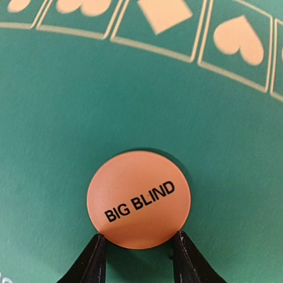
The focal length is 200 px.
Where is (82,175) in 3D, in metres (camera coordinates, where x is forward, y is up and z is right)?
(0.094, -0.016, -0.028)

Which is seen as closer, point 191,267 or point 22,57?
point 191,267

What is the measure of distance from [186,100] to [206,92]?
11mm

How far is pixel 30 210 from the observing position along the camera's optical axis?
0.305ft

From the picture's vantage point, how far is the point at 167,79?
0.094 meters

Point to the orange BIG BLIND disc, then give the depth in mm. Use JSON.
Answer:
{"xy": [138, 198], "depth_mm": 89}

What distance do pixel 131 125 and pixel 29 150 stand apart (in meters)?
0.053

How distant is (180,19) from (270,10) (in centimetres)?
6.8

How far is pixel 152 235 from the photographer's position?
89 mm

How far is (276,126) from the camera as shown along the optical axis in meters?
0.096

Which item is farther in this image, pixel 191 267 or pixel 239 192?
pixel 239 192

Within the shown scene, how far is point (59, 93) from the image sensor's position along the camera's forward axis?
93 millimetres

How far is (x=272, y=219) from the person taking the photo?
0.097 meters

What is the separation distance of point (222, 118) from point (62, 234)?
101 millimetres

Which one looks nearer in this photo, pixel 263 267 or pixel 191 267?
pixel 191 267

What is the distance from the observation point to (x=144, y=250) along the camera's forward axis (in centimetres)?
9.5

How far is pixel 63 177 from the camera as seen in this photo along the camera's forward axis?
0.093 m

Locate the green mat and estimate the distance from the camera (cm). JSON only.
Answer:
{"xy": [25, 118], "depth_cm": 9.2}

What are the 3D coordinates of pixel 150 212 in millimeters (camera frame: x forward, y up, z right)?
(89, -32, 4)
